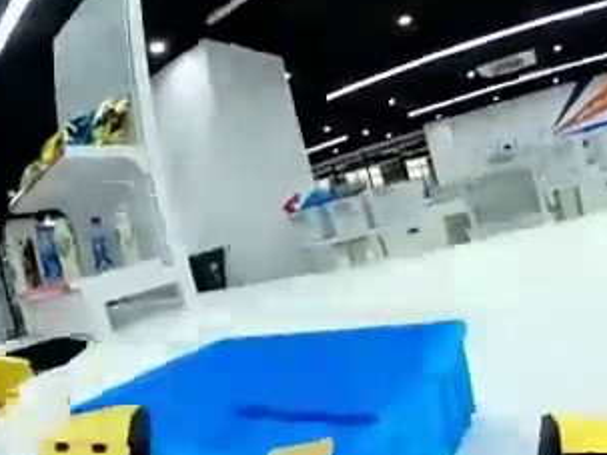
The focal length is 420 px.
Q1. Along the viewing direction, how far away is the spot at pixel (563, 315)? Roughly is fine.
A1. 14 inches

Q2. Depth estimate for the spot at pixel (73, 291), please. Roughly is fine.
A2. 41 inches

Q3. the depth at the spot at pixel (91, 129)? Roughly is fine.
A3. 48 inches

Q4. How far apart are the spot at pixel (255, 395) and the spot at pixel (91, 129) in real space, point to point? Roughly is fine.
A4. 46 inches

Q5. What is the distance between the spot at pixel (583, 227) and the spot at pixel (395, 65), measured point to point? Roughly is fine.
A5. 181 inches

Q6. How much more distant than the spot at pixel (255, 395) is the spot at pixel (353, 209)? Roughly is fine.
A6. 94 inches

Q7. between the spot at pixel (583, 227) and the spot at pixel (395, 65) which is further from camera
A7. the spot at pixel (395, 65)

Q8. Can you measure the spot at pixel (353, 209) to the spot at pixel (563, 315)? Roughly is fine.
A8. 94 inches

